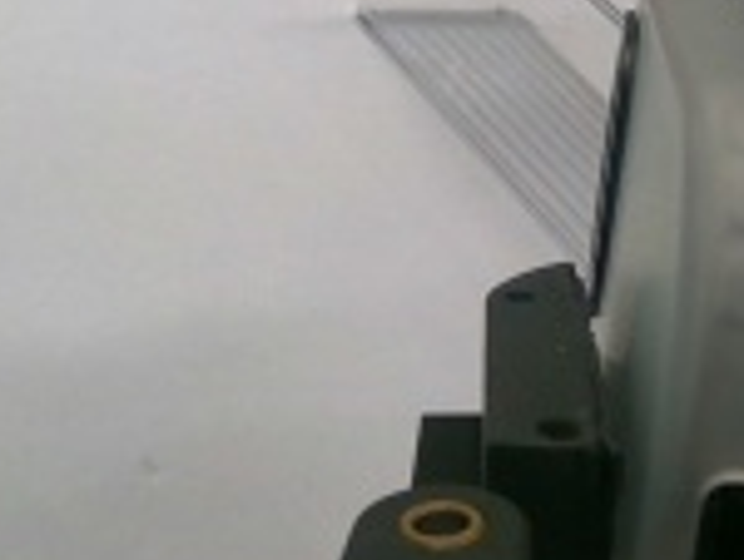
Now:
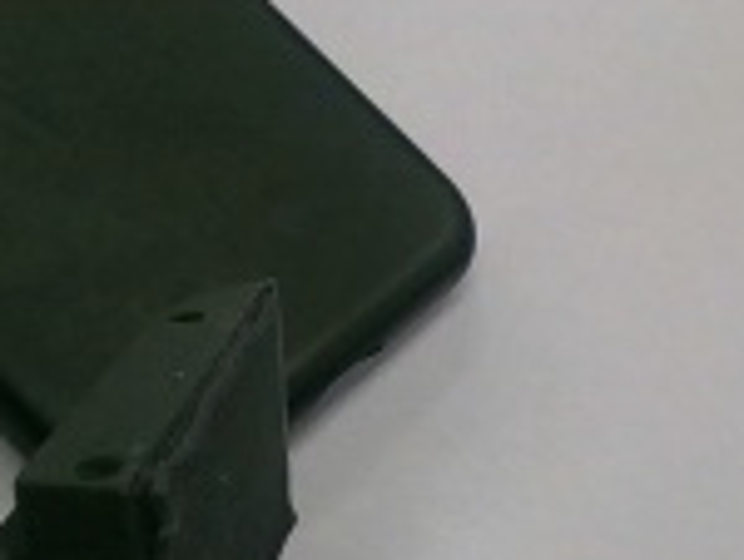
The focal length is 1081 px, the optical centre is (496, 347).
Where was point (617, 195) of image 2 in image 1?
out of view
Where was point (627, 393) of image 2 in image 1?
out of view
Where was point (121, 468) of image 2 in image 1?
on the gripper
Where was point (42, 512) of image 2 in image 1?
on the gripper
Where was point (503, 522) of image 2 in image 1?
out of view
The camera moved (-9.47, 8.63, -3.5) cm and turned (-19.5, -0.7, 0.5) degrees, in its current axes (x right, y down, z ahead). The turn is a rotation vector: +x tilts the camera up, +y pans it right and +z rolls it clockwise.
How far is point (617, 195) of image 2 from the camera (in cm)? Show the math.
Same point in image 1: out of view, so can't triangulate
Estimated depth ≈ 20.5 cm
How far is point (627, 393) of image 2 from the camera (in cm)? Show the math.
Same point in image 1: out of view, so can't triangulate
Estimated depth ≈ 18.6 cm
